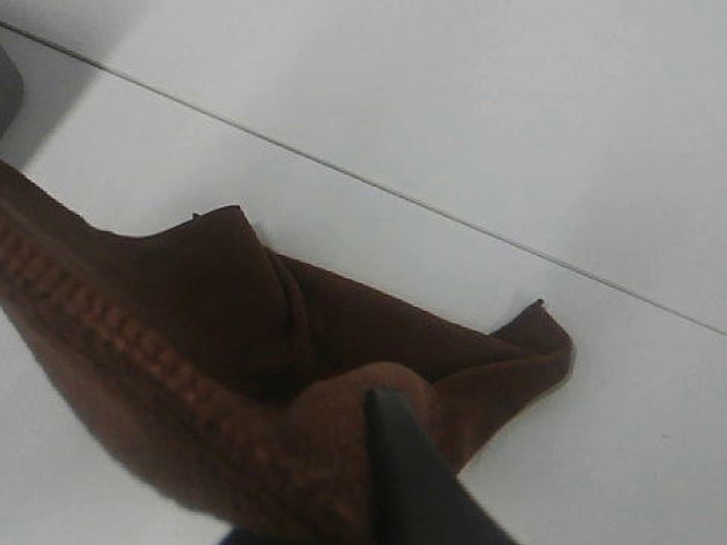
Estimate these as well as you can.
So how far away from us is the point at [339, 30] in this picture?

Its depth is about 649 millimeters.

So how far away from us is the point at [708, 253] in this picture?

It's roughly 541 millimeters from the lens.

How far does the point at [610, 529] sit from the point at [265, 37]?

Approximately 476 millimeters.

Work out how far the point at [212, 86] is from the camera's viewpoint.

It's roughly 637 millimeters from the lens.

Which object has the greater depth, the point at [610, 529] or the point at [647, 94]?

That's the point at [647, 94].

The point at [265, 37] — depth?

Maybe 653 millimeters.

